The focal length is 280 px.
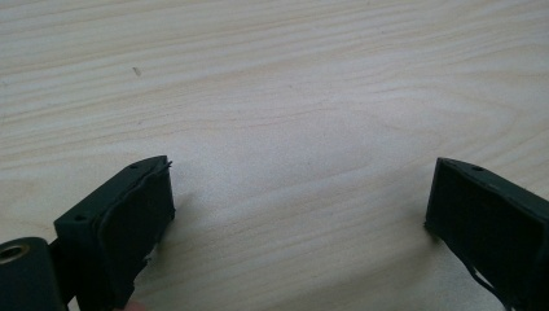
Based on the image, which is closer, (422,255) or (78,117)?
(422,255)

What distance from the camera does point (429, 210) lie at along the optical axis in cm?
9.4

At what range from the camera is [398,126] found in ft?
0.375

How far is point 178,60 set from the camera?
132 millimetres

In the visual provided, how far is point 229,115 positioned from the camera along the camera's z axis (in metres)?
0.117

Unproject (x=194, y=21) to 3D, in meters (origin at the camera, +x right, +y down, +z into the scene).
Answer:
(-0.041, -0.069, 0.145)

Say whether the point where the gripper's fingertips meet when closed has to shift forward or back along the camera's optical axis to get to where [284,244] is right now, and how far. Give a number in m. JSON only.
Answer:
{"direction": "back", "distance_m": 0.020}

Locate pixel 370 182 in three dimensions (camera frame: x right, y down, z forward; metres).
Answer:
(0.036, 0.010, 0.103)

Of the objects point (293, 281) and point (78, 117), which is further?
point (78, 117)

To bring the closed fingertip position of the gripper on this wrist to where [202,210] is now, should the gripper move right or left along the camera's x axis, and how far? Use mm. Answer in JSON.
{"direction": "left", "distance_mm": 35}

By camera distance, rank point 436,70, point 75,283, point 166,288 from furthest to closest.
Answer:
1. point 436,70
2. point 166,288
3. point 75,283

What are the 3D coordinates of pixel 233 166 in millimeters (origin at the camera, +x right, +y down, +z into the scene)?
(-15, 4, 106)

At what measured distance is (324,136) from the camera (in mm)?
112

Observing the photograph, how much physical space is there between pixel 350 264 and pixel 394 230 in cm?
2.0

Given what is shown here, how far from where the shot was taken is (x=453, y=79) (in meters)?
0.126

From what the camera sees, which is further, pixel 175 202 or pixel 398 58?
pixel 398 58

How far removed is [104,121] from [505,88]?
174 millimetres

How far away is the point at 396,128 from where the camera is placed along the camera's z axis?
0.114 m

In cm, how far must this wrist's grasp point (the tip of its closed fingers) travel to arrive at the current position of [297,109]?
2.7

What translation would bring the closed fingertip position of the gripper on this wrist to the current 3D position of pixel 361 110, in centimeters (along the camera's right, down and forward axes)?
(2.7, -2.5, 0.5)

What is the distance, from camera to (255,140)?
11.1 cm

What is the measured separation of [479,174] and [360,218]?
0.124 feet

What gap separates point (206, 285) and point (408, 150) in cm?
8.7

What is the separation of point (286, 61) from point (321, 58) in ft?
0.055

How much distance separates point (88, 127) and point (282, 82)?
0.084 metres

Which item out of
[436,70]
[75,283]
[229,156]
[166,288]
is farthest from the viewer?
[436,70]

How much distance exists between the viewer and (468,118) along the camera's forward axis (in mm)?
116
